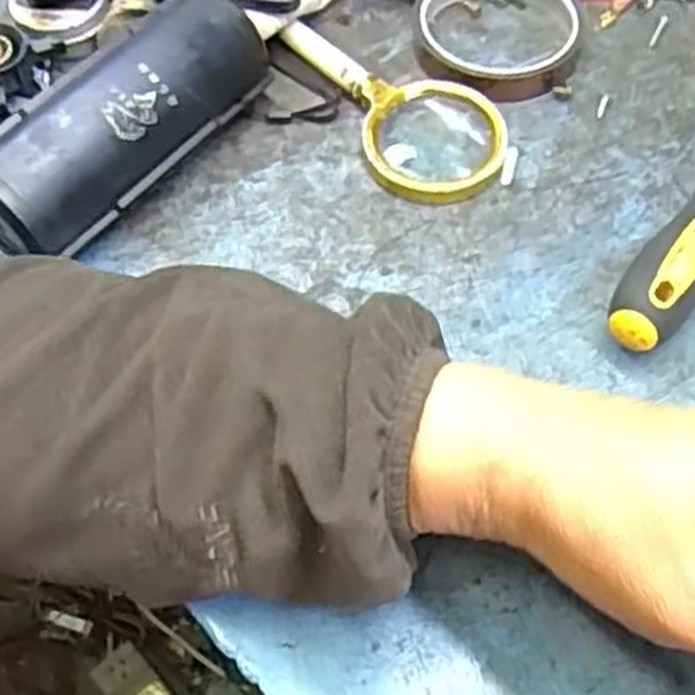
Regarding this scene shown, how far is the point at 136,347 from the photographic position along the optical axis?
29.3 centimetres

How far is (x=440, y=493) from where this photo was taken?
0.27 m

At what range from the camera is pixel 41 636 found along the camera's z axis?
1130 millimetres

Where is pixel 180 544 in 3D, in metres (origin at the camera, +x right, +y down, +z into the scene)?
(-0.053, 0.063, 0.291)

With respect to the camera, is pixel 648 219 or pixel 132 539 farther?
pixel 648 219

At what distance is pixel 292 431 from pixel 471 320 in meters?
0.16

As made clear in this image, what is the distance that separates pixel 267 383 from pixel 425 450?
0.05m

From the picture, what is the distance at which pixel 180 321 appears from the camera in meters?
0.30

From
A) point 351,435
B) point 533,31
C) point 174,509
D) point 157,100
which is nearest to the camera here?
point 351,435

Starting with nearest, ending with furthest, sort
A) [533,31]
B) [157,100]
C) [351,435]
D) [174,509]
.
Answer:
[351,435]
[174,509]
[157,100]
[533,31]

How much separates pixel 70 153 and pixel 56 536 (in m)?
0.17

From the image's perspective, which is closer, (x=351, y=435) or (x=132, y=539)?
(x=351, y=435)

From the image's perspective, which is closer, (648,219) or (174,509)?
(174,509)

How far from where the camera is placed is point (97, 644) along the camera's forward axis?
1133 mm

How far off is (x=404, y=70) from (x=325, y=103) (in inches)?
2.13

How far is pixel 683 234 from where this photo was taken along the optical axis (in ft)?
1.23

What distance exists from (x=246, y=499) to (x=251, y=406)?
3.0 centimetres

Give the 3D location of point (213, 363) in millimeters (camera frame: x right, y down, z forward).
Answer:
(-41, 5, 283)

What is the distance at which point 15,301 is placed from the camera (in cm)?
30.6

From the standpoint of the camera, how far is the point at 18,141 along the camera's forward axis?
0.40 metres

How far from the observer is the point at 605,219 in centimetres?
42.4

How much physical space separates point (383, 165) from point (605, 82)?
5.20 inches

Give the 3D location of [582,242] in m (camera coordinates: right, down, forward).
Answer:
(0.110, -0.049, 0.418)
